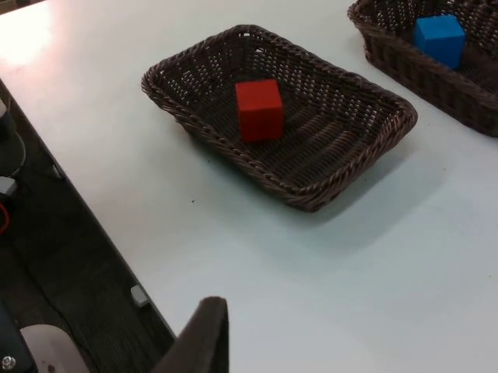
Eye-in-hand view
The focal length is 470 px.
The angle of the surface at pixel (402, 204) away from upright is 90°.
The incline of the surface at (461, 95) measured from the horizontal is 62°.
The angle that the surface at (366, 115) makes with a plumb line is 18°.
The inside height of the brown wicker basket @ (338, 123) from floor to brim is 2.2 inches.
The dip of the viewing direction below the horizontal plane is 46°.
